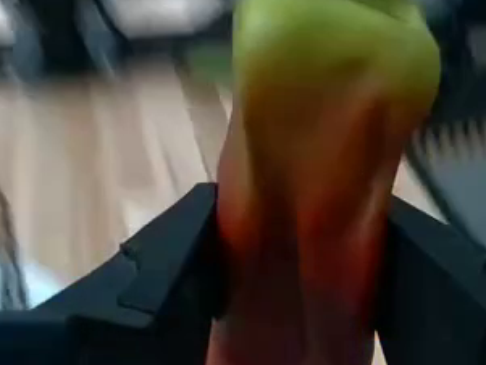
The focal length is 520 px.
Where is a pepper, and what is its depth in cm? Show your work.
Location: (333, 44)
Endpoints: (231, 116), (411, 136)
Apparent span = √((411 - 231)² + (136 - 116)²) = 181 px
Real span ≈ 2.8 cm
Depth = focal length × real span / apparent span = 520 × 2.8 / 181 = 8.0 cm
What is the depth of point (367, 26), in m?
0.08
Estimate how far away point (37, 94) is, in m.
0.60
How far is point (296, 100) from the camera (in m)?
0.08
